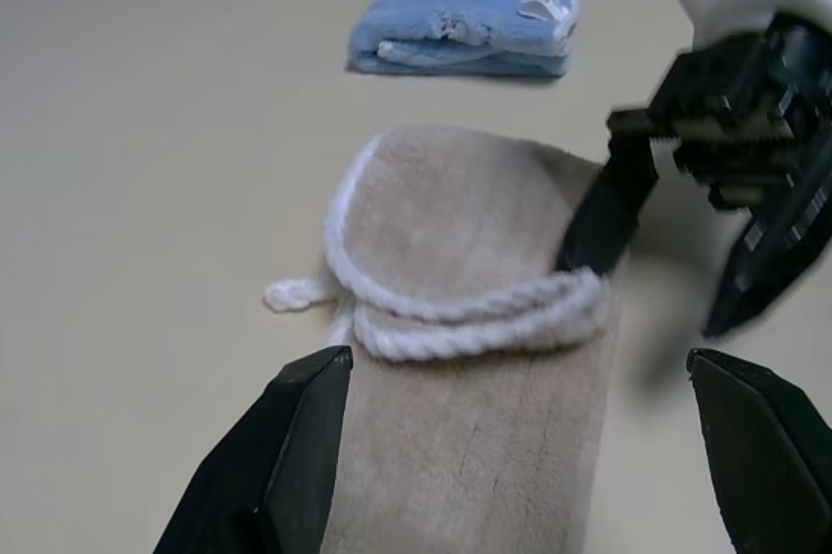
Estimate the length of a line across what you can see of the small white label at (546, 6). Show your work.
Physical size ≈ 3.1 cm
Endpoints: (520, 6), (563, 6)
Size in the image = 563 - 520 = 43 px
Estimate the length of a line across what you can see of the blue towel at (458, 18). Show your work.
Physical size ≈ 15.8 cm
Endpoints: (363, 17), (575, 21)
Size in the image = sqrt((575 - 363)^2 + (21 - 17)^2) = 212 px
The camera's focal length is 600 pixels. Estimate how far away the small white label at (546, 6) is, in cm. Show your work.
Depth = focal length * physical size / size in the image = 600 * 3.1 / 43 = 43.3 cm
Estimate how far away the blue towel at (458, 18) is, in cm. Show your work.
Depth = focal length * physical size / size in the image = 600 * 15.8 / 212 = 44.7 cm
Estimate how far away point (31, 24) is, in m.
0.571
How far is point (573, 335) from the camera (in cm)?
25.2
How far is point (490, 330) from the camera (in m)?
0.253
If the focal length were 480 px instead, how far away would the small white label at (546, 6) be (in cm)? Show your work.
Depth = focal length * physical size / size in the image = 480 * 3.1 / 43 = 34.6 cm
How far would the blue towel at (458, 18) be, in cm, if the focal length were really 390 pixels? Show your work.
Depth = focal length * physical size / size in the image = 390 * 15.8 / 212 = 29.1 cm
